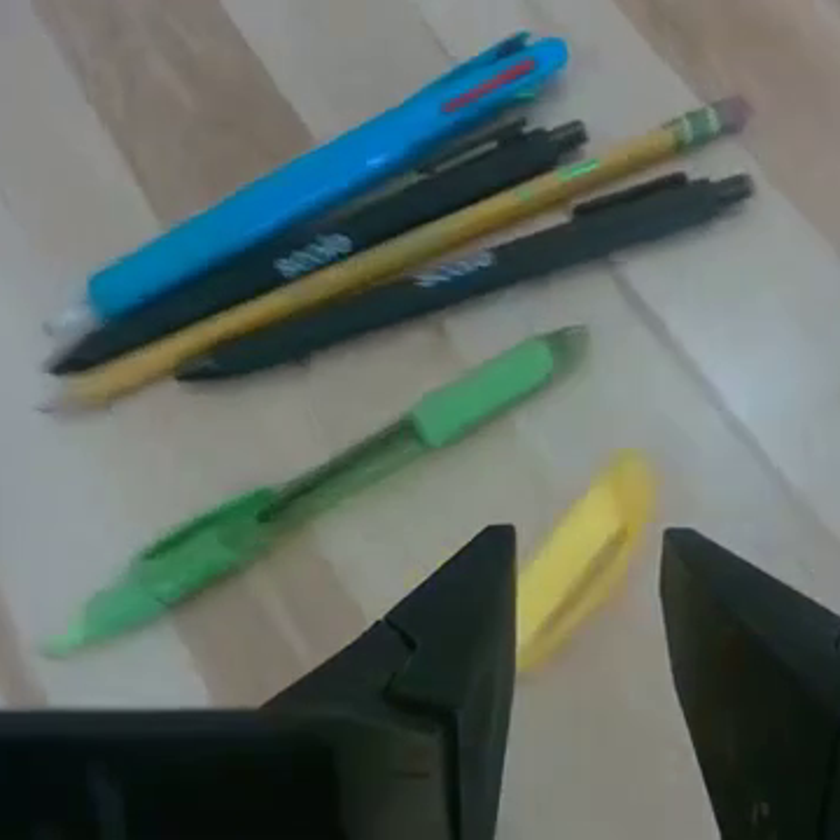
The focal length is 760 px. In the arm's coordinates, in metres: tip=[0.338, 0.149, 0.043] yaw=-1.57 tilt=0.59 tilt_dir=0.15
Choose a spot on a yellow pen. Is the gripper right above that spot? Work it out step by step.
Yellow pen: pixel (572, 561)
Where the gripper would land: (591, 570)
Offset right in the image ≈ -0.004 m
Offset up in the image ≈ 0.002 m
Image right, in the arm's axes = (cos(yaw), sin(yaw)) = (cos(-1.57), sin(-1.57)) = (0.001, -1.000)
Image up, in the arm's axes = (-sin(yaw), cos(yaw)) = (1.000, 0.001)
Move = offset right × image right + offset up × image up = -0.004 × (0.001, -1.000) + 0.002 × (1.000, 0.001) = (0.002, 0.004) m
New position = tip + move = (0.338, 0.149) + (0.002, 0.004) = (0.340, 0.153) m
Length of the move = √(0.002² + 0.004²) = 0.004 m
Lined up (within 0.02 m)? 0.004 < 0.02, so yes
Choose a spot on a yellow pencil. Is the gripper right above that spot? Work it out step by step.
Yellow pencil: pixel (400, 246)
Where the gripper would land: (591, 570)
Offset right in the image ≈ -0.045 m
Offset up in the image ≈ 0.079 m
Image right, in the arm's axes = (cos(yaw), sin(yaw)) = (cos(-1.57), sin(-1.57)) = (0.001, -1.000)
Image up, in the arm's axes = (-sin(yaw), cos(yaw)) = (1.000, 0.001)
Move = offset right × image right + offset up × image up = -0.045 × (0.001, -1.000) + 0.079 × (1.000, 0.001) = (0.079, 0.045) m
New position = tip + move = (0.338, 0.149) + (0.079, 0.045) = (0.417, 0.194) m
Length of the move = √(0.079² + 0.045²) = 0.091 m
Lined up (within 0.02 m)? 0.091 ≥ 0.02, so no
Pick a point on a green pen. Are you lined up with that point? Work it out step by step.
Green pen: pixel (318, 488)
Where the gripper would land: (591, 570)
Offset right in the image ≈ -0.062 m
Offset up in the image ≈ 0.019 m
Image right, in the arm's axes = (cos(yaw), sin(yaw)) = (cos(-1.57), sin(-1.57)) = (0.001, -1.000)
Image up, in the arm's axes = (-sin(yaw), cos(yaw)) = (1.000, 0.001)
Move = offset right × image right + offset up × image up = -0.062 × (0.001, -1.000) + 0.019 × (1.000, 0.001) = (0.019, 0.062) m
New position = tip + move = (0.338, 0.149) + (0.019, 0.062) = (0.357, 0.211) m
Length of the move = √(0.019² + 0.062²) = 0.065 m
Lined up (within 0.02 m)? 0.065 ≥ 0.02, so no
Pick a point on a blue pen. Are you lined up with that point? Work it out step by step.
Blue pen: pixel (318, 173)
Where the gripper would land: (591, 570)
Offset right in the image ≈ -0.066 m
Offset up in the image ≈ 0.097 m
Image right, in the arm's axes = (cos(yaw), sin(yaw)) = (cos(-1.57), sin(-1.57)) = (0.001, -1.000)
Image up, in the arm's axes = (-sin(yaw), cos(yaw)) = (1.000, 0.001)
Move = offset right × image right + offset up × image up = -0.066 × (0.001, -1.000) + 0.097 × (1.000, 0.001) = (0.097, 0.066) m
New position = tip + move = (0.338, 0.149) + (0.097, 0.066) = (0.435, 0.215) m
Length of the move = √(0.097² + 0.066²) = 0.117 m
Lined up (within 0.02 m)? 0.117 ≥ 0.02, so no
